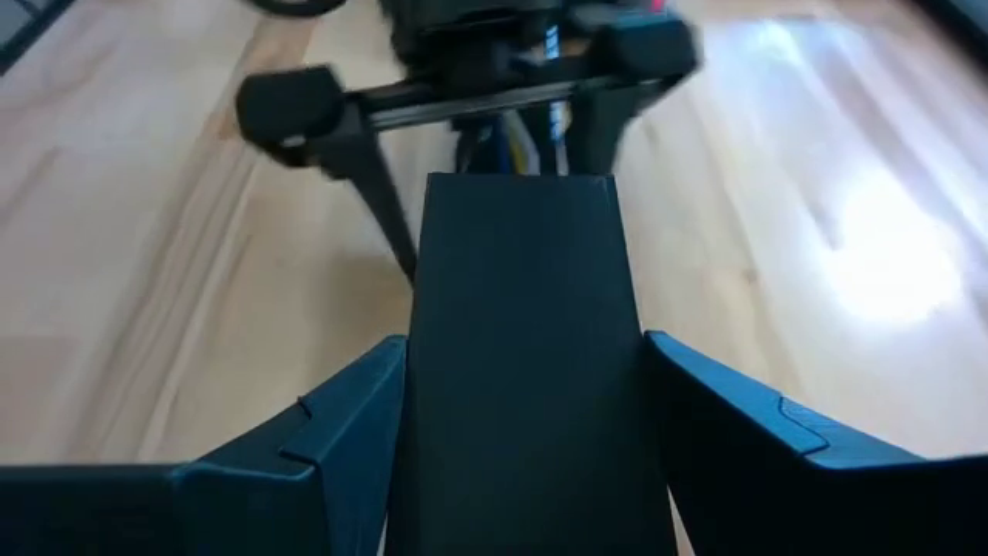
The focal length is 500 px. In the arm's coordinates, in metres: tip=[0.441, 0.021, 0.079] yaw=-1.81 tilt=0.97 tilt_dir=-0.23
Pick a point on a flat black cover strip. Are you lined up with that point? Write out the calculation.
Flat black cover strip: pixel (524, 355)
Spot straight below the gripper: (541, 364)
Offset right in the image ≈ -0.005 m
Offset up in the image ≈ -0.004 m
Image right, in the arm's axes = (cos(yaw), sin(yaw)) = (cos(-1.81), sin(-1.81)) = (-0.237, -0.972)
Image up, in the arm's axes = (-sin(yaw), cos(yaw)) = (0.972, -0.237)
Move = offset right × image right + offset up × image up = -0.005 × (-0.237, -0.972) + (-0.004) × (0.972, -0.237) = (-0.003, 0.006) m
New position = tip + move = (0.441, 0.021) + (-0.003, 0.006) = (0.438, 0.027) m
Distance to move = √((-0.003)² + 0.006²) = 0.007 m
Lined up (within 0.02 m)? 0.007 < 0.02, so yes
